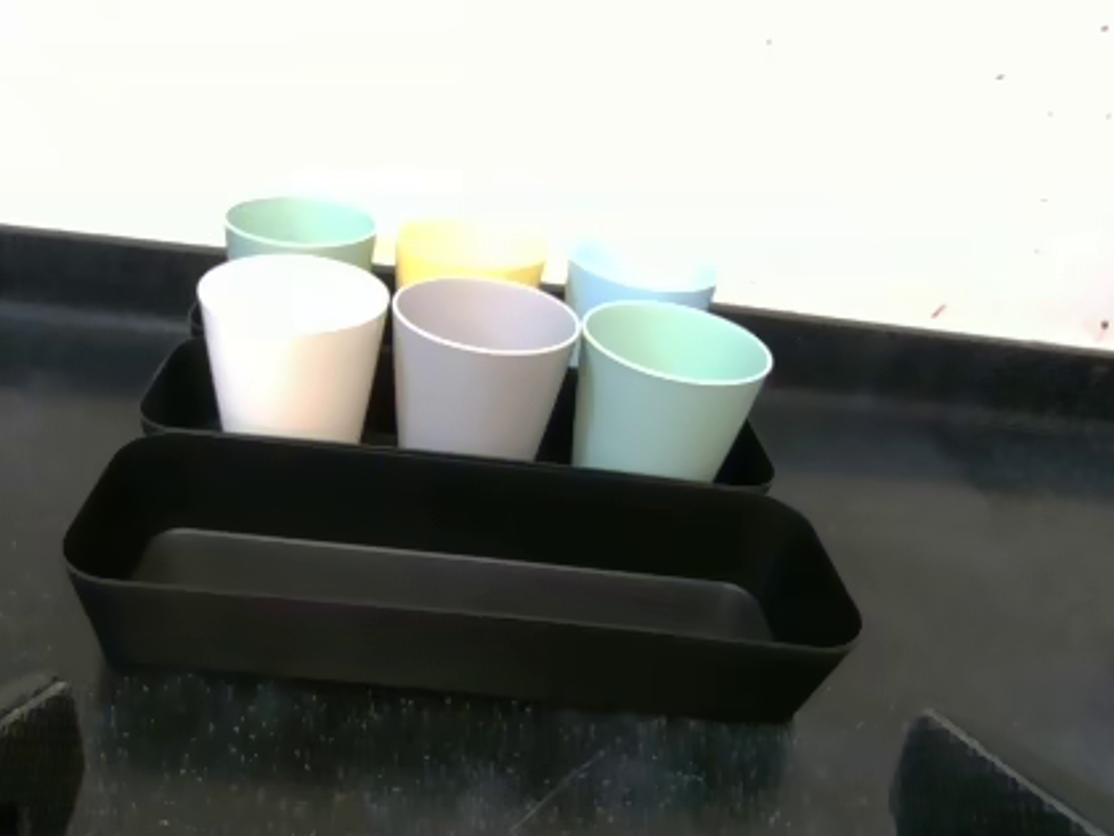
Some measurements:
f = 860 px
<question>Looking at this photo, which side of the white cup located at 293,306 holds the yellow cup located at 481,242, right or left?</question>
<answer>right</answer>
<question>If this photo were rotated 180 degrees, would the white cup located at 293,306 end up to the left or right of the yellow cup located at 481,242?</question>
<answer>right</answer>
